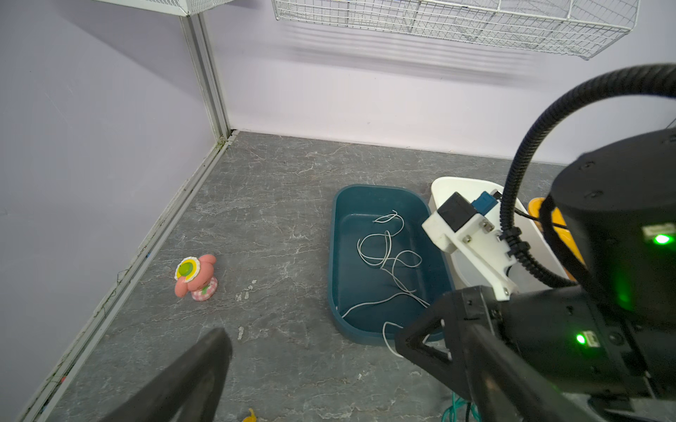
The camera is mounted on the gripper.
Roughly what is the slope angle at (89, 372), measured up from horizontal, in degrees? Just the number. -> 0
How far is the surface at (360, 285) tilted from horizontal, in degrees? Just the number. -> 2
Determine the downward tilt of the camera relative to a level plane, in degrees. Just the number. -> 46
